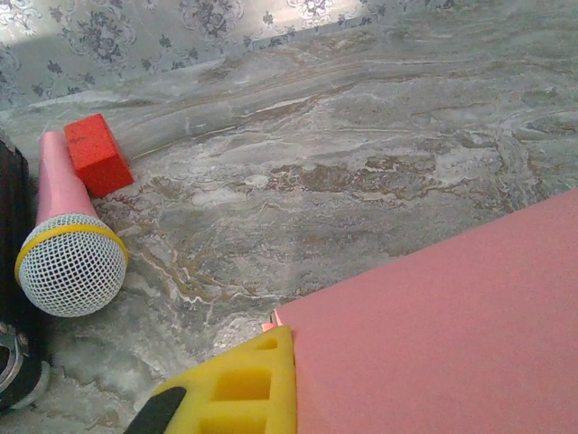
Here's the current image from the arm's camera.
Operator: If this photo were rotated a quarter turn anticlockwise, which part would the red block located at column 97, row 154 end up in, bottom or top?
Robot: Bottom
Operator: A graduated filter darkens the photo progressively toward its top edge. Which of the microphone located at column 70, row 262 or the red block located at column 97, row 154 gets darkened more?
Robot: The red block
